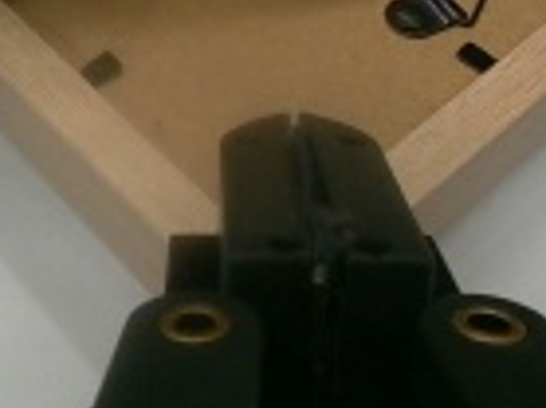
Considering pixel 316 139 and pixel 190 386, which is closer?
pixel 190 386

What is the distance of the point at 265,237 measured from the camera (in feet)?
0.246

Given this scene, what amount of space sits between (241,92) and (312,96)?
10 millimetres

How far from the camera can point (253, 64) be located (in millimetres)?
127

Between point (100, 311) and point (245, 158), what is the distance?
64 millimetres

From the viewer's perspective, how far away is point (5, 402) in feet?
0.432

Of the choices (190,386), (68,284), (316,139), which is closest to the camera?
(190,386)

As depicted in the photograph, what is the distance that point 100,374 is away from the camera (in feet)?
0.443

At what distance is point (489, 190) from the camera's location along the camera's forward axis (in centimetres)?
15.1

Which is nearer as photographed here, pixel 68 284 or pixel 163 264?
pixel 163 264

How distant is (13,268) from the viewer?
144mm

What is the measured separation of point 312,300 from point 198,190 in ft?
0.104

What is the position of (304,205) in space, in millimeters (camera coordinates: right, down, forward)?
(3, 0, 78)

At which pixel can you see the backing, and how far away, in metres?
(261,52), 0.129 metres

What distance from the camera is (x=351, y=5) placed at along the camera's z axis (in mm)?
142

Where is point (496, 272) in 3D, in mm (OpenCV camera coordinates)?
(38, 12, 150)

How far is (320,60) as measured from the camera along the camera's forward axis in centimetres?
13.0

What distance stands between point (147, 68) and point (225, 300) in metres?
0.060
